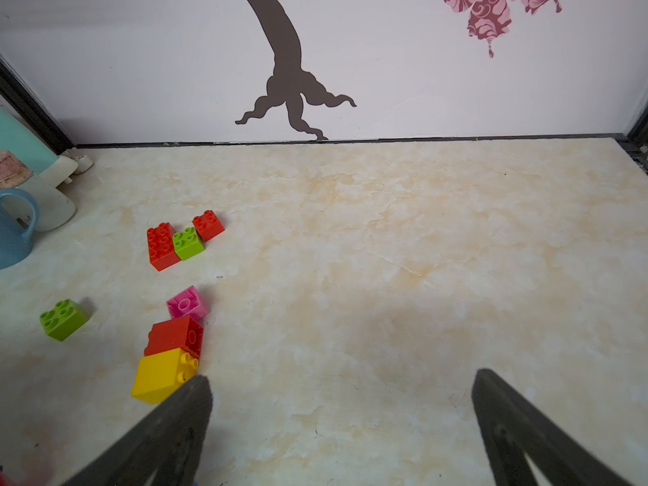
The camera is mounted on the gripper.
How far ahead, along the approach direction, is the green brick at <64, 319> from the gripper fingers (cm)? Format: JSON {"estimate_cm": 18}
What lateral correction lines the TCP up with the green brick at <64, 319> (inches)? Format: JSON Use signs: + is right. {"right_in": -13}
